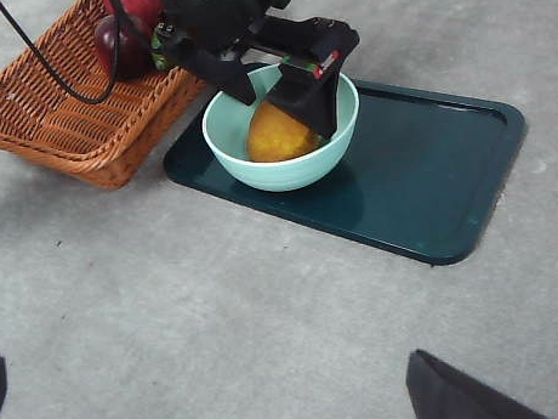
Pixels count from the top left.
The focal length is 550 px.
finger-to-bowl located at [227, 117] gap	0.354 meters
